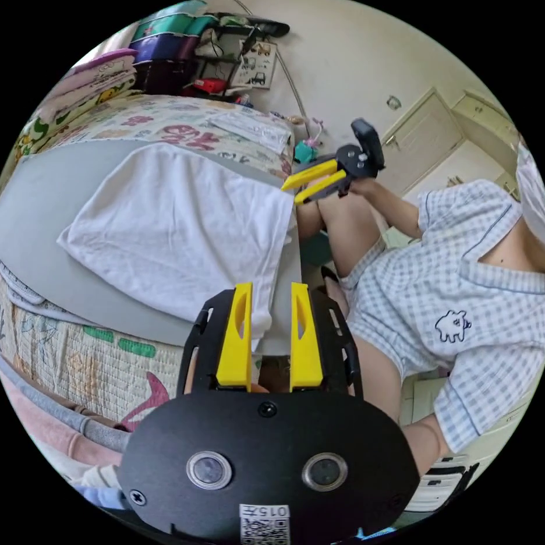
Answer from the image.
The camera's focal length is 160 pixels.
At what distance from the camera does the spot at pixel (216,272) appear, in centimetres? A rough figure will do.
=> 24 cm
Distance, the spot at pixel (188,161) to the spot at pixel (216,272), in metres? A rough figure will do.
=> 0.32 m
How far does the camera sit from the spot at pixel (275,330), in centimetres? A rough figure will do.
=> 25 cm
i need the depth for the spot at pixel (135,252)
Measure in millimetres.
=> 198 mm
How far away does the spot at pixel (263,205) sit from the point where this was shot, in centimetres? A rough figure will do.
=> 33 cm
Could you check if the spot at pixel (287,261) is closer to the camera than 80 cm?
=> yes
